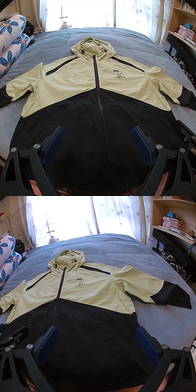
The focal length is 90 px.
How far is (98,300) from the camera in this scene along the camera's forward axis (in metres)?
0.332

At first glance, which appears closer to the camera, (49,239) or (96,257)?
(96,257)

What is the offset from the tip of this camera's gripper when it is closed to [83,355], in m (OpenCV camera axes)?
(-0.036, 0.100, 0.057)

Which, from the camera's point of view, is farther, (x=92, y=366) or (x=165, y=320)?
(x=165, y=320)

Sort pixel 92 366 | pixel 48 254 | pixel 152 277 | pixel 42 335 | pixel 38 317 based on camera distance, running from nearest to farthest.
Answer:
1. pixel 92 366
2. pixel 42 335
3. pixel 38 317
4. pixel 152 277
5. pixel 48 254

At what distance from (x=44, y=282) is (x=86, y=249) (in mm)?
459

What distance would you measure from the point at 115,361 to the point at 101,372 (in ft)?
0.136

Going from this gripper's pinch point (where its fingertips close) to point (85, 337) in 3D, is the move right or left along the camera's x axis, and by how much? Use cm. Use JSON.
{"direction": "left", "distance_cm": 3.3}

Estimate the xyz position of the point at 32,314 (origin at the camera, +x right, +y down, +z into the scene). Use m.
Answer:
(-0.254, 0.073, 0.286)

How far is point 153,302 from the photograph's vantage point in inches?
11.92

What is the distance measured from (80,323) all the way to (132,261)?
19.76 inches

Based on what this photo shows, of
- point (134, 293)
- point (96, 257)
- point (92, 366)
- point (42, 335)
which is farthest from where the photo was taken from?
point (96, 257)

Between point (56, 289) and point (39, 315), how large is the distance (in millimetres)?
161

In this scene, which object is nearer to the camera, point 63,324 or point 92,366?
point 92,366

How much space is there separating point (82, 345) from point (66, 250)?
70.5 centimetres

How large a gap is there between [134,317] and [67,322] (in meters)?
0.201

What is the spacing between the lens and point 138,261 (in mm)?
558

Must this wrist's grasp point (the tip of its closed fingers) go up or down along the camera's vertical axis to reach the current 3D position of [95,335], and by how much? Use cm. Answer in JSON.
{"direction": "down", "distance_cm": 6.3}

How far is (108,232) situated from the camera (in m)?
1.158

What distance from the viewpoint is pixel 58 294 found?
379mm

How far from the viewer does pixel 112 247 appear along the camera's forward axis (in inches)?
29.00

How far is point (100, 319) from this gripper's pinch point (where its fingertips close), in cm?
14.2

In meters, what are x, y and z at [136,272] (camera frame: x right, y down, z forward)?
(0.193, -0.115, 0.435)

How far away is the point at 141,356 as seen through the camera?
16.9 cm

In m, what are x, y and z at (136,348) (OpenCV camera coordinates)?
(0.098, 0.135, 0.187)

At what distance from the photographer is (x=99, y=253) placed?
0.666m

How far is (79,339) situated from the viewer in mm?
216
